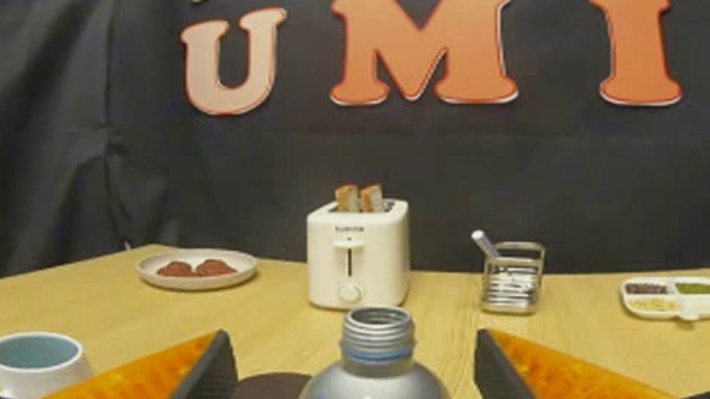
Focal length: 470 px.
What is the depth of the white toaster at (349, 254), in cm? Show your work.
Real size ≈ 13.5 cm
Edges: (307, 254), (408, 254)
Size in the image = 408 − 307 = 101 px
Depth = focal length × real size ÷ size in the image = 470 × 13.5 ÷ 101 = 62.8 cm
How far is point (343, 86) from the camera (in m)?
0.973
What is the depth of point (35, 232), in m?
0.872
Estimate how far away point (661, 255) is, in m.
0.771
